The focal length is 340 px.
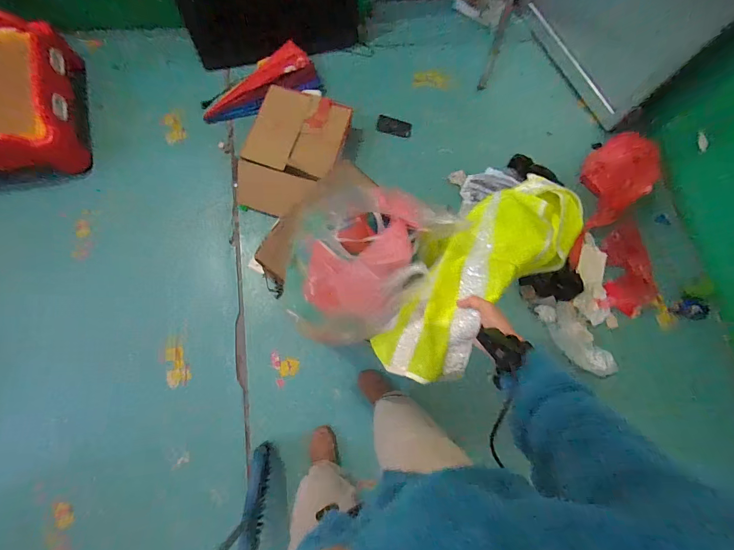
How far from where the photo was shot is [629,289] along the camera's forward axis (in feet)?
4.449

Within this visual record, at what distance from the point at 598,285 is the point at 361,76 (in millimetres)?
1297

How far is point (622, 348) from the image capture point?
4.454 feet

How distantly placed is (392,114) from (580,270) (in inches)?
40.13

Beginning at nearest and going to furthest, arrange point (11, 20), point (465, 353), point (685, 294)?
point (465, 353)
point (11, 20)
point (685, 294)

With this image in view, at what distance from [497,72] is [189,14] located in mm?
1252

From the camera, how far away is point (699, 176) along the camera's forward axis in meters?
1.280

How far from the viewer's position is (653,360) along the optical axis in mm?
1341

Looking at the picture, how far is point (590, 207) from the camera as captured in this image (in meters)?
1.397

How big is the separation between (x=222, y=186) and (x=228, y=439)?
103.0 centimetres

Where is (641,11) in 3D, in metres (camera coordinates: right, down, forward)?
(0.999, -0.958, 1.253)

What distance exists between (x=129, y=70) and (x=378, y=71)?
3.223 ft

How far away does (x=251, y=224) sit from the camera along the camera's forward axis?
134.9 cm

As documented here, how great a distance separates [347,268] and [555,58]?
151.0 centimetres

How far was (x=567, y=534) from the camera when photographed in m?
0.186

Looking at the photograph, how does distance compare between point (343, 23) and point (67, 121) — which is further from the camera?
point (343, 23)

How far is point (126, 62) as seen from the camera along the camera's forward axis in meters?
1.312

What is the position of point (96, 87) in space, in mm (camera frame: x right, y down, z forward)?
(-1039, -721, 1321)

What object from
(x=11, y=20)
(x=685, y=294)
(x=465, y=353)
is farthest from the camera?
(x=685, y=294)

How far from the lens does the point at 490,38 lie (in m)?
1.532

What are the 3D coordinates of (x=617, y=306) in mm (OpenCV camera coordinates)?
(993, 127, 1365)

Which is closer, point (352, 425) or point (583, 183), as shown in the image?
point (352, 425)
